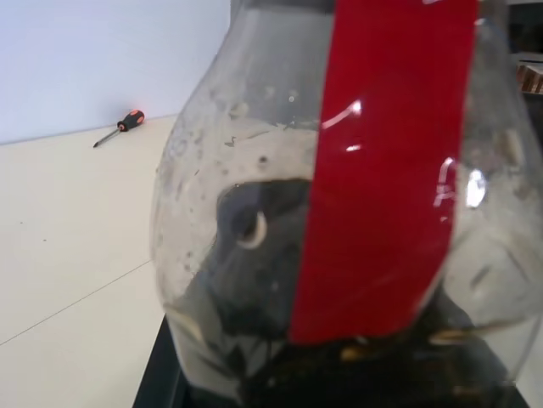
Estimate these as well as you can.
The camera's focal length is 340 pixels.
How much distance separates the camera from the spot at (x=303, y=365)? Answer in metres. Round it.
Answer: 0.06 m
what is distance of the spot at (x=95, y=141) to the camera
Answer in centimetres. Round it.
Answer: 57 cm
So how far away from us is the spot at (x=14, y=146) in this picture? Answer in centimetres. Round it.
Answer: 51 cm
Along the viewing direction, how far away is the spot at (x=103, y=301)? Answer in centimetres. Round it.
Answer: 26 cm
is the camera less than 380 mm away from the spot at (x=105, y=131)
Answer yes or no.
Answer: no
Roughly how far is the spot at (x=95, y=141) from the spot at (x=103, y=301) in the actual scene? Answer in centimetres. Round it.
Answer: 40 cm
